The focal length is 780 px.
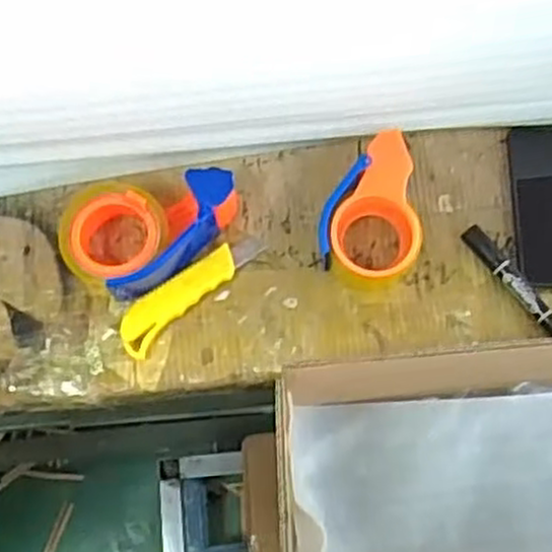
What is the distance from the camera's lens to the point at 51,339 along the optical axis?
2.317ft

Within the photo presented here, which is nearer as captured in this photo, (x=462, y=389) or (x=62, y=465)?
(x=462, y=389)

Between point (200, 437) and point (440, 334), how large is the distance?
809 millimetres

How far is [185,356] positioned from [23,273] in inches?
6.69

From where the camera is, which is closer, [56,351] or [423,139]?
[56,351]

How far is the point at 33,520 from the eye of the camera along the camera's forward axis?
1.41 m

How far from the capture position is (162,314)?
706 mm

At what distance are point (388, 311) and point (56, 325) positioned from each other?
0.30m

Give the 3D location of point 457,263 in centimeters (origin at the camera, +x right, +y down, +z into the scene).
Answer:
(17.3, -1.2, 74.0)

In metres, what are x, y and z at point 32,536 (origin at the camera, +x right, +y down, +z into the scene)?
(-0.428, 0.459, 1.401)

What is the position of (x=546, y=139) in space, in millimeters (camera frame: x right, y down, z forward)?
(286, -145, 816)

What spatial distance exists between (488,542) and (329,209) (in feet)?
1.20

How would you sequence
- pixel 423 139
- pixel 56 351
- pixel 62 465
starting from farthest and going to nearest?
1. pixel 62 465
2. pixel 423 139
3. pixel 56 351

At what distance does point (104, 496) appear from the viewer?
141.0 cm

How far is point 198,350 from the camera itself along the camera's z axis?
71.0 cm

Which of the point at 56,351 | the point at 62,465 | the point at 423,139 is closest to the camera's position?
the point at 56,351

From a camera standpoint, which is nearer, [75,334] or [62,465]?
[75,334]

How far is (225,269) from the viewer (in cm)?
72.7

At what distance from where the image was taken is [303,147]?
77.2 centimetres

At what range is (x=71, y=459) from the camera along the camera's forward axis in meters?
1.42

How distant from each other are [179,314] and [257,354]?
0.08 metres

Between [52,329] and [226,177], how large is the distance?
0.21 m

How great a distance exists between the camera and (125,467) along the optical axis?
4.656 feet
